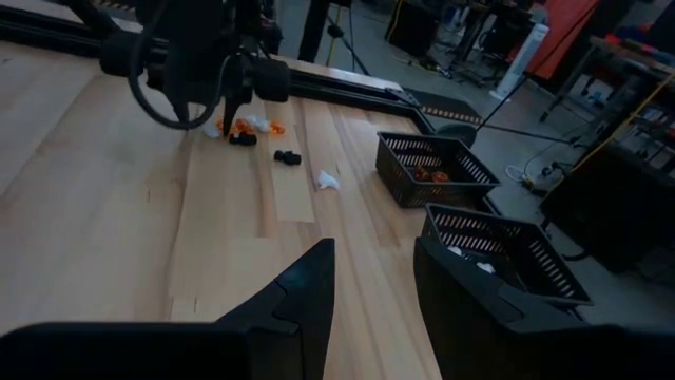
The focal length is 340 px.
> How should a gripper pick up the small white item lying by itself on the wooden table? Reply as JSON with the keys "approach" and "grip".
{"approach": "from above, with the jaws open on either side of it", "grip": "close gently, just enough to lift it"}
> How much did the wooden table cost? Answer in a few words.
Can't tell from the photo.
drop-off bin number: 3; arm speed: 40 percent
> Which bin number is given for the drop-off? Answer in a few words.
Bin number 3
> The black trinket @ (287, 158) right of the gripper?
No
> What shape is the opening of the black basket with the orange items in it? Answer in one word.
Rectangular
